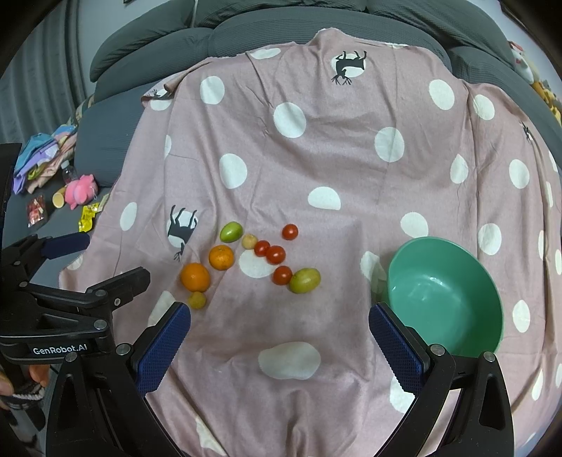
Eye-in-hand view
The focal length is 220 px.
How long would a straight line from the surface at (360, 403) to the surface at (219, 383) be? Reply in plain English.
Best guess: 0.155 m.
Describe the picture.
Black robot grippers with blue pads are in front of a pinkish, white-spotted cloth draped over a dark couch, with small fruit-like items and a green bowl on it.
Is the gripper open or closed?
The gripper is open.
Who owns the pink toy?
Can't tell from the photo.
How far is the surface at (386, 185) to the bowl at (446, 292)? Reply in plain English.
About 0.243 m, straight-line.
